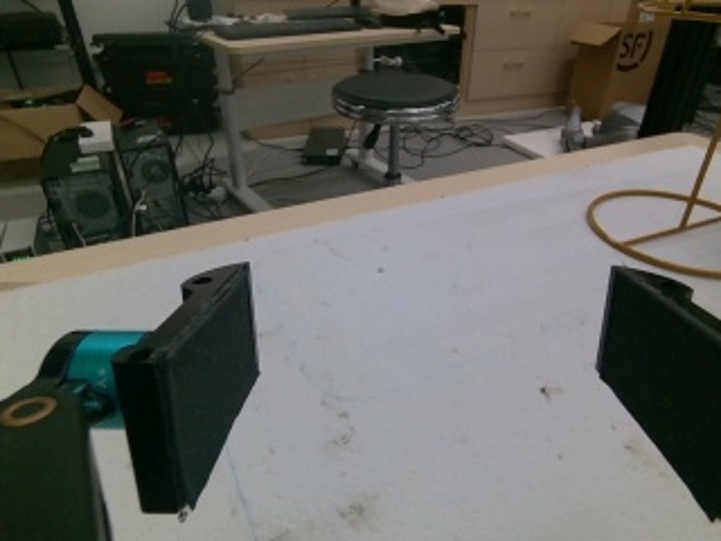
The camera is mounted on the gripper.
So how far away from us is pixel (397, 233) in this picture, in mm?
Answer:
436
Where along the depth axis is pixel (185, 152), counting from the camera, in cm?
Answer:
247.9
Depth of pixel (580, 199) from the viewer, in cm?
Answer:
49.2
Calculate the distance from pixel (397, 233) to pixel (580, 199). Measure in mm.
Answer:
204
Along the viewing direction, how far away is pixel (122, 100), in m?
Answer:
2.580
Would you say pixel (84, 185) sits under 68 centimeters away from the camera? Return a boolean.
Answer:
false
